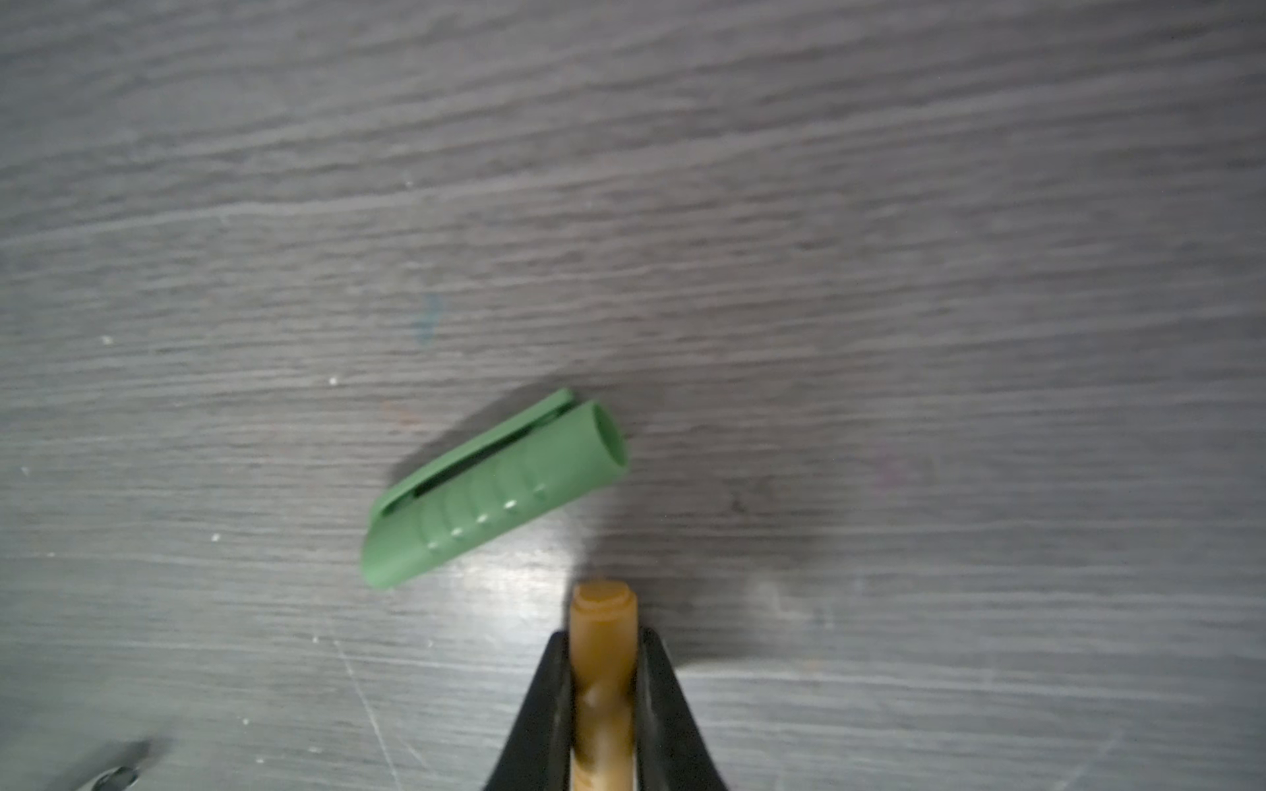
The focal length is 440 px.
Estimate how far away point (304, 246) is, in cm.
8.3
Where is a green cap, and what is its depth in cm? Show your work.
Pixel: (494, 487)
Opposite edges: (463, 444), (505, 532)
Size in pixels = sqrt((505 - 463)^2 + (532 - 444)^2) = 98 px
Real size: about 1.7 cm
Depth = focal length * real size / size in pixels = 440 * 1.7 / 98 = 7.6 cm
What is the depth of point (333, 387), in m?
0.090
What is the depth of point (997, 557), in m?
0.078
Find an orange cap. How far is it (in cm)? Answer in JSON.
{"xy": [604, 613], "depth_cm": 8.4}
